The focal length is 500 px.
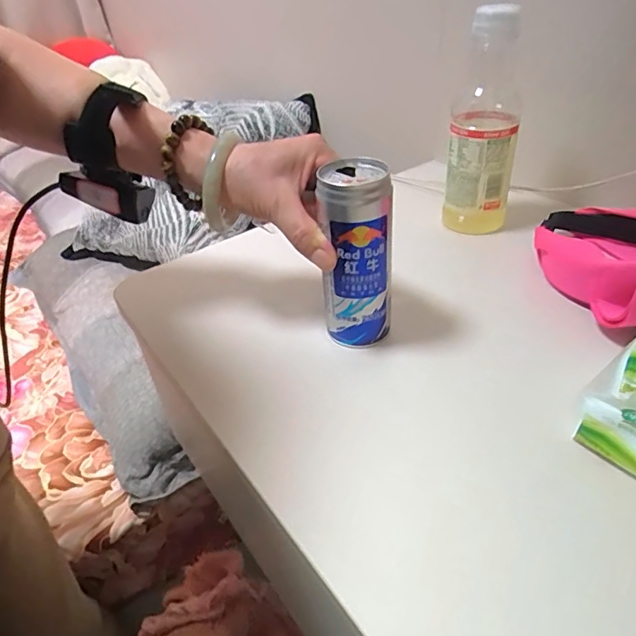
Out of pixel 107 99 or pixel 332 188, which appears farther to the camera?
pixel 107 99

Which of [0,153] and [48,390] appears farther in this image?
[0,153]

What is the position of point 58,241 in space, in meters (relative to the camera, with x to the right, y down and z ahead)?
(-0.532, -0.157, 1.029)

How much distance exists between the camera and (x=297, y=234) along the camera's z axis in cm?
34.1

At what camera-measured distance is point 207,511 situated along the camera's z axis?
694mm

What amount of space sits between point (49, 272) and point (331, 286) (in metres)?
0.832

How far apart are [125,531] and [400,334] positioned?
0.449 meters

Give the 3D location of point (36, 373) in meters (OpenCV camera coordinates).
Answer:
(-0.472, 0.093, 0.840)

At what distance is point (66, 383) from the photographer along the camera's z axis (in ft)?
2.709

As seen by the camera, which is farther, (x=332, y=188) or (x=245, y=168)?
(x=245, y=168)

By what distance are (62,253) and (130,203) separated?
66.9 cm

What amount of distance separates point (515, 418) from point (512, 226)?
282 millimetres

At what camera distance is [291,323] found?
1.389 feet

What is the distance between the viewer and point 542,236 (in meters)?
0.453

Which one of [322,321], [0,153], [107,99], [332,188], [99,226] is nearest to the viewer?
[332,188]

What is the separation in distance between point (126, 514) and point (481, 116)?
2.012 feet

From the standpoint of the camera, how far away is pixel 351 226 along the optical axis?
12.87 inches

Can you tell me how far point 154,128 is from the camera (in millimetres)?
359

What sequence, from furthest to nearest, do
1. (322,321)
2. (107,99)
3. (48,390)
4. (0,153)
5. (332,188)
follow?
1. (0,153)
2. (48,390)
3. (322,321)
4. (107,99)
5. (332,188)

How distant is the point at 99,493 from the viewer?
0.642 meters

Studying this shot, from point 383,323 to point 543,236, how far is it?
18.6 cm

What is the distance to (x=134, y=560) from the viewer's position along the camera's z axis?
653 mm

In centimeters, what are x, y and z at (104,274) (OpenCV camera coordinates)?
(-38.9, -8.0, 91.5)
